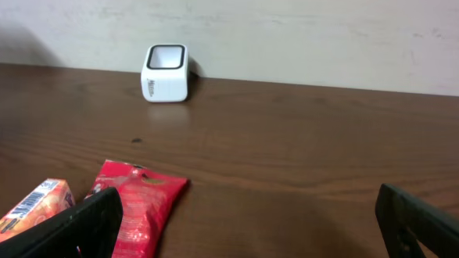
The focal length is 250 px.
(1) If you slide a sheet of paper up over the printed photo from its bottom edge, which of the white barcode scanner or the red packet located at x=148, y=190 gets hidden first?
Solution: the red packet
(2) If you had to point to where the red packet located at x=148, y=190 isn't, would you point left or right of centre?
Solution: right
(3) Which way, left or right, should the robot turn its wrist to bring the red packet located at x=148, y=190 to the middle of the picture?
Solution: left
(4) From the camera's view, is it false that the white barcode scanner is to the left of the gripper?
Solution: no
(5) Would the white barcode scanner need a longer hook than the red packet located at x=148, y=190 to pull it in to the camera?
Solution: yes
